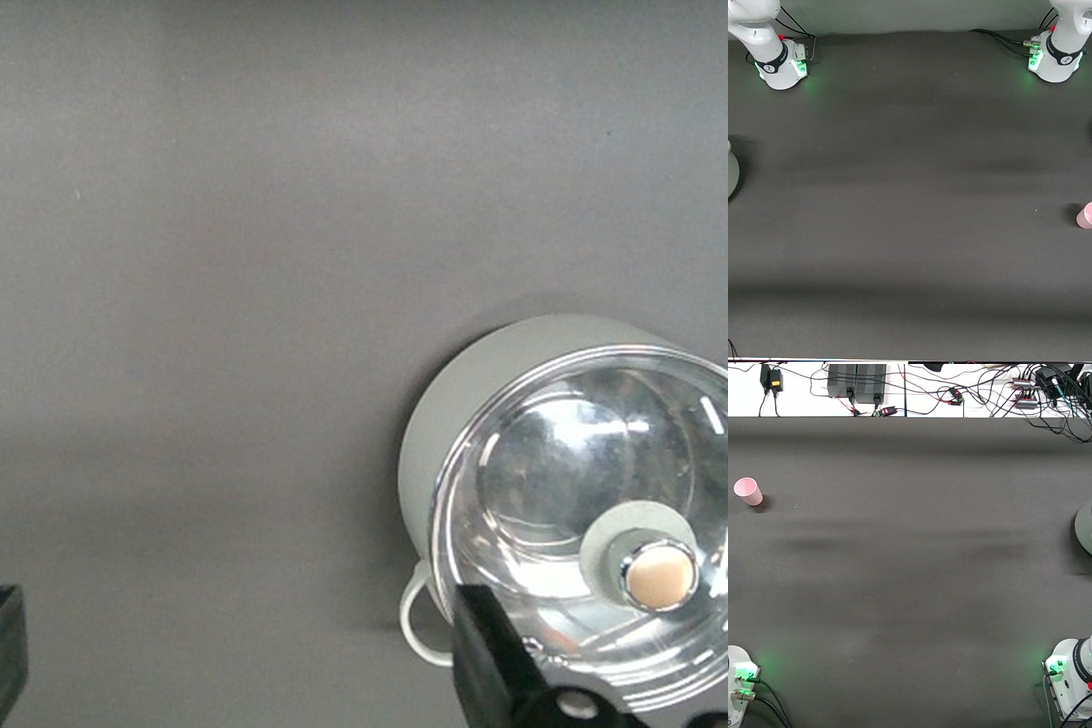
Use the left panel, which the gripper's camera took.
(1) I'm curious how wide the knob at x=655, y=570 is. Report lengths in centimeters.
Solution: 4.3
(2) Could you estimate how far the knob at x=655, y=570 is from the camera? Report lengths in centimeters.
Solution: 40.8
